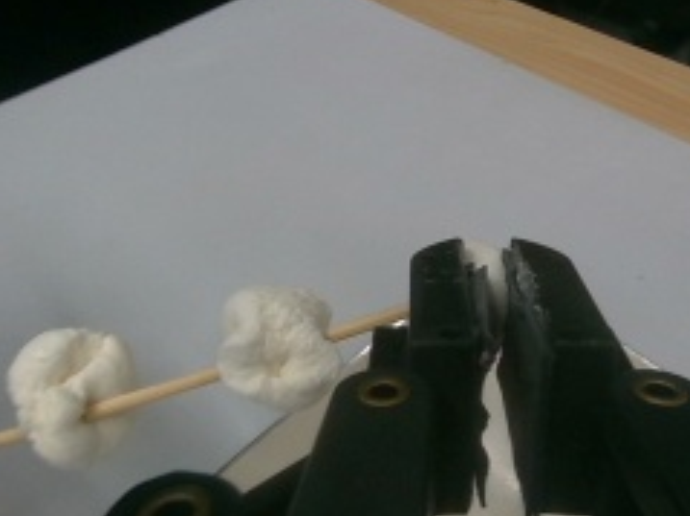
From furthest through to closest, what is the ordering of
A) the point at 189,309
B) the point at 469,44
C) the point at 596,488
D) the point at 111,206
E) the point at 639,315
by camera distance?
the point at 469,44, the point at 111,206, the point at 189,309, the point at 639,315, the point at 596,488

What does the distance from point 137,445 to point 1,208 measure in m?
0.168

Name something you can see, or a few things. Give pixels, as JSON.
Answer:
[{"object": "end marshmallow", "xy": [477, 258]}]

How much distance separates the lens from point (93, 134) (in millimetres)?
369

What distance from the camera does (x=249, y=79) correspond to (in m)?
0.389

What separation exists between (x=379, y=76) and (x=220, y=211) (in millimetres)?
133

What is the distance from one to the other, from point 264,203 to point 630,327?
6.93 inches

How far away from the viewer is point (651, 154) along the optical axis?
0.296m

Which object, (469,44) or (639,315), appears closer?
(639,315)

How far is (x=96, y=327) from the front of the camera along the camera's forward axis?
0.892 ft

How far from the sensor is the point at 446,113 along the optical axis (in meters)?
0.340

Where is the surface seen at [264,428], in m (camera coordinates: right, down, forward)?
(-0.028, 0.061, 0.228)

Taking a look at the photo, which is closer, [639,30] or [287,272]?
[287,272]

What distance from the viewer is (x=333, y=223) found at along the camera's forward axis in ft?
0.964

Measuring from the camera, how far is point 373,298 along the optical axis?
260 mm

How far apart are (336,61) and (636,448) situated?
36.1 cm

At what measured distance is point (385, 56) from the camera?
0.387 metres

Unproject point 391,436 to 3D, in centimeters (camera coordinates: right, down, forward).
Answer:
(0.5, 1.8, 6.2)
